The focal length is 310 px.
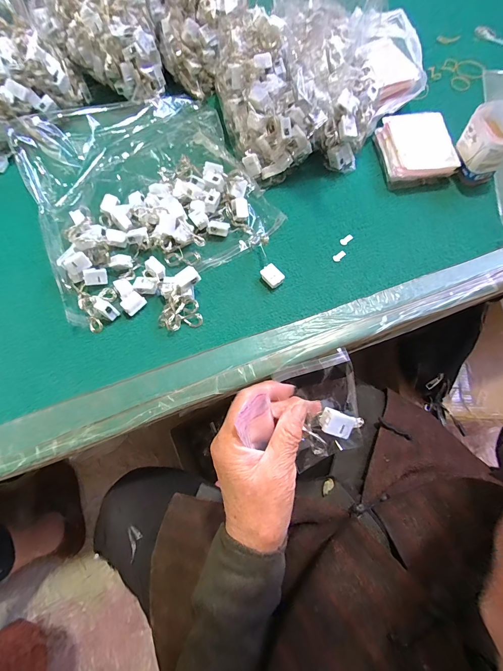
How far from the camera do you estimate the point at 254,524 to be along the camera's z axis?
0.213 metres

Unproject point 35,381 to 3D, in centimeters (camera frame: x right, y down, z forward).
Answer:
(-26.2, 5.5, 37.5)

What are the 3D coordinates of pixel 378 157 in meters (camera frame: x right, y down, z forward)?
(0.189, -0.264, 0.459)

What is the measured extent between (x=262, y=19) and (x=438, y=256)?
0.408 metres

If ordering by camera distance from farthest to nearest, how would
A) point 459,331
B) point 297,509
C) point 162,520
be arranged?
point 459,331, point 162,520, point 297,509

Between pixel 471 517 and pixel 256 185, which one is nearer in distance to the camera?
pixel 471 517

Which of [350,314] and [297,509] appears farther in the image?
[350,314]

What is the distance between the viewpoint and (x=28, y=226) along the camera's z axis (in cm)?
45.1

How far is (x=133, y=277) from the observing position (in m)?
0.399

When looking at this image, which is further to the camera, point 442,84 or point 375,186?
point 442,84

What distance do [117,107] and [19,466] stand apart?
21.41 inches

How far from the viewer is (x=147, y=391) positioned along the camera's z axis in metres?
0.357

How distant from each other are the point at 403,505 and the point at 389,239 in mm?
314

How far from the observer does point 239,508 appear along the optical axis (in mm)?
219

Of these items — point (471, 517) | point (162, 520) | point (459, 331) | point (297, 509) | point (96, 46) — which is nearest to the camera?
point (471, 517)

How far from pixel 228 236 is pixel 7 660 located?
28.73 inches

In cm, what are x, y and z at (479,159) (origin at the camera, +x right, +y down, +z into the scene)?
(29.4, -22.7, 39.8)

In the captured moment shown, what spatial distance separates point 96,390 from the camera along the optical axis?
0.366m

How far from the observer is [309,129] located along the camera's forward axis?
0.401 meters

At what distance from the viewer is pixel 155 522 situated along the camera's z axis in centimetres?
42.9

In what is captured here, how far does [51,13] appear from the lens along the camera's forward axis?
19.20 inches

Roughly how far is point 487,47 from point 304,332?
0.604 meters

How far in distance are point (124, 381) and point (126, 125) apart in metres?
0.407
